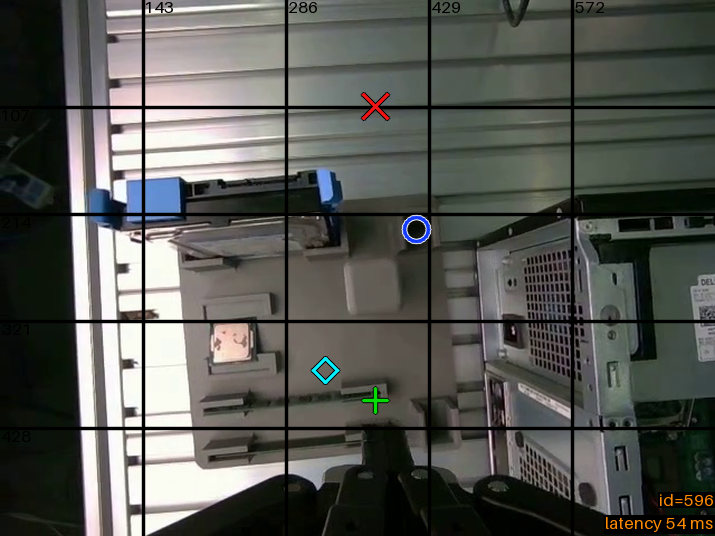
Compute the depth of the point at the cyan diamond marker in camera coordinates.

14.2 inches

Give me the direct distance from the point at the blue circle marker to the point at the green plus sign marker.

5.4 inches

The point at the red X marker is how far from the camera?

14.9 inches

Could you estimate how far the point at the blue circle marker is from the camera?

14.0 inches

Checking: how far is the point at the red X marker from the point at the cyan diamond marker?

8.9 inches

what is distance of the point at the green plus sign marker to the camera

13.4 inches

